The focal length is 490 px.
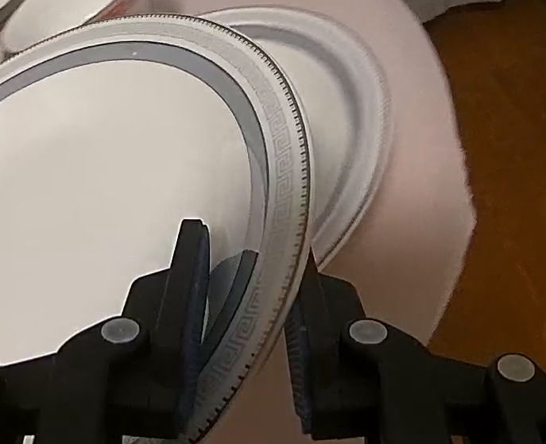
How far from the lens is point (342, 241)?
15.5cm

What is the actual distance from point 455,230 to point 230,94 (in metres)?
0.092

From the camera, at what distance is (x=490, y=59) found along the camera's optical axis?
107.0 cm

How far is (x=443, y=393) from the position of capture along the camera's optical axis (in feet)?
0.243

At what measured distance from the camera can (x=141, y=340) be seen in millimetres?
77

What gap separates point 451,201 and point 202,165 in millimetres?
92

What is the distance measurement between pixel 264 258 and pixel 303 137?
3.3cm

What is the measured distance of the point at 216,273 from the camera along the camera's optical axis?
118mm

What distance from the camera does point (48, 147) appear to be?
169 millimetres

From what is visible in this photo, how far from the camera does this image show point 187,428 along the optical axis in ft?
0.281

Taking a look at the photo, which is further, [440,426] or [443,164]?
[443,164]

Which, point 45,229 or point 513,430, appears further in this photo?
point 45,229

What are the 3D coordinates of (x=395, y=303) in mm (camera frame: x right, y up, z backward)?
(39, -27, -154)

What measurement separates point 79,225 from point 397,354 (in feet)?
0.370

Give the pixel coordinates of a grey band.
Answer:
[255, 160]

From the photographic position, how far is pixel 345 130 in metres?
0.177

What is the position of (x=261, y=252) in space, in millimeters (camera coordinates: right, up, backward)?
(-3, -7, -107)

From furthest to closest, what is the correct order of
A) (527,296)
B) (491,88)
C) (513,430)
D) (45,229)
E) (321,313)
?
(491,88)
(527,296)
(45,229)
(321,313)
(513,430)
